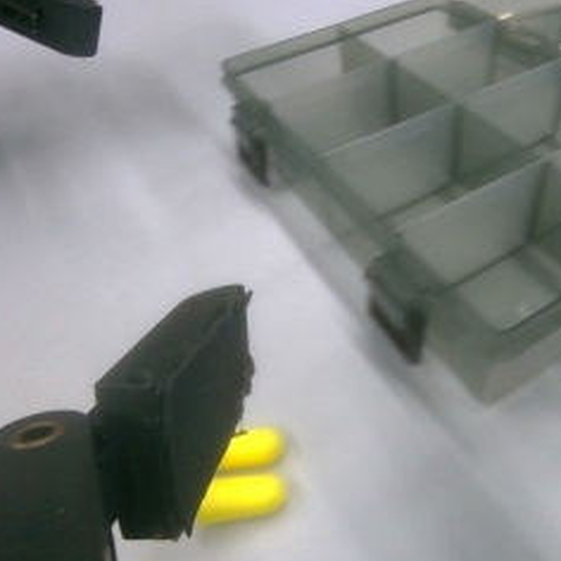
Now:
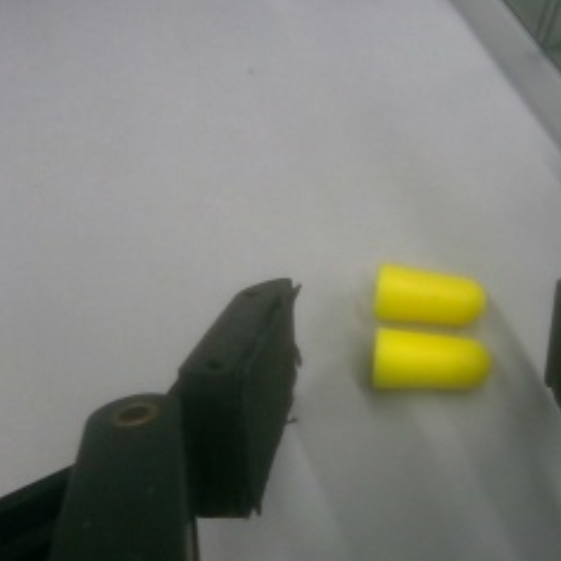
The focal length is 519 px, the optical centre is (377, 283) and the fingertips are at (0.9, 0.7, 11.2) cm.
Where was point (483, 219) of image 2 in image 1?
[290, 377]
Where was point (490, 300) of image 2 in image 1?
[294, 439]
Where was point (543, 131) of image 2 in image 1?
[338, 301]
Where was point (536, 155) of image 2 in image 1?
[331, 321]
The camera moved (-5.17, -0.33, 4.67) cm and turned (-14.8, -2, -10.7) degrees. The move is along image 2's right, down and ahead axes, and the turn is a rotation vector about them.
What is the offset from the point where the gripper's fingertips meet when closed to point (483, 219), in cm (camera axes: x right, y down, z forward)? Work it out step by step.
Same point in image 1: (290, 377)
Lens distortion: small
Corrected for the turn = (290, 377) rotated by (14.8, 2, 10.7) degrees = (306, 227)
Shift in x = 306 - 483 = -177 px
Pixels from centre = 306 - 377 = -71 px
Depth = (focal length * move right - pixels from centre * move ahead) / shift = (519 * (-5.17) - (-71) * 4.67) / (-177) = (-2683.23 - (-331.57)) / (-177) = -2351.66 / (-177) = 13.3 cm
Right of the camera = (x - centre x) * depth / focal length = (483 - 377) * 13.3 / 519 = 2.7 cm
Down from the camera = (y - centre y) * depth / focal length = (219 - 283) * 13.3 / 519 = -1.6 cm
From the fingertips = (right, down, depth) - fingertips = (2.7, -1.6, 13.3) - (0.9, 0.7, 11.2) = (1.8, -2.3, 2.1) cm
Between the fingers? no
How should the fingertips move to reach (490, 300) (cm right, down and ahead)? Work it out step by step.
Same point in image 1: (294, 439)
Lens distortion: small
Corrected for the turn = (294, 439) rotated by (14.8, 2, 10.7) degrees = (301, 285)
Shift in x = 301 - 490 = -189 px
Pixels from centre = 301 - 377 = -76 px
Depth = (focal length * move right - pixels from centre * move ahead) / shift = (519 * (-5.17) - (-76) * 4.67) / (-189) = (-2683.23 - (-354.92)) / (-189) = -2328.31 / (-189) = 12.3 cm
Right of the camera = (x - centre x) * depth / focal length = (490 - 377) * 12.3 / 519 = 2.7 cm
Down from the camera = (y - centre y) * depth / focal length = (300 - 283) * 12.3 / 519 = 0.4 cm
From the fingertips = (right, down, depth) - fingertips = (2.7, 0.4, 12.3) - (0.9, 0.7, 11.2) = (1.8, -0.3, 1.1) cm
Between the fingers? maybe
